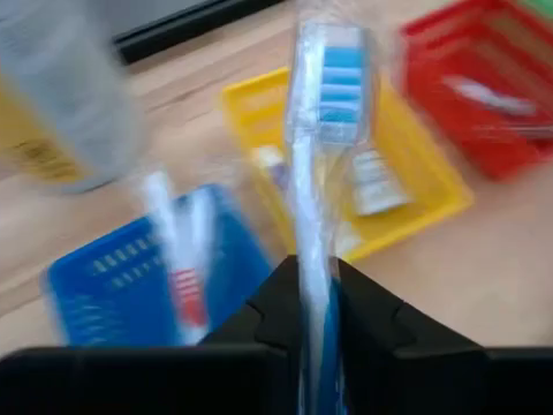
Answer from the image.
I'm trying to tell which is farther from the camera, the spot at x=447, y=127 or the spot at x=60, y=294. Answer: The spot at x=447, y=127, it's more distant.
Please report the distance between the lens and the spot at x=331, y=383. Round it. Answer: 8 centimeters, roughly.
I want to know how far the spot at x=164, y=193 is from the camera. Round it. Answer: I'd say 23 centimeters.
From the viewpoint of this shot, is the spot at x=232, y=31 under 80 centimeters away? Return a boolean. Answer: True
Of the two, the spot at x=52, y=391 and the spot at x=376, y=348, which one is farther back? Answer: The spot at x=376, y=348 lies farther out.
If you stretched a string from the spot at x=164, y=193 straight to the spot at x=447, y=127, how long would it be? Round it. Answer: Best guess: 23 centimeters.
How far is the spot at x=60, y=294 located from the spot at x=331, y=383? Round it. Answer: About 19 centimeters apart.
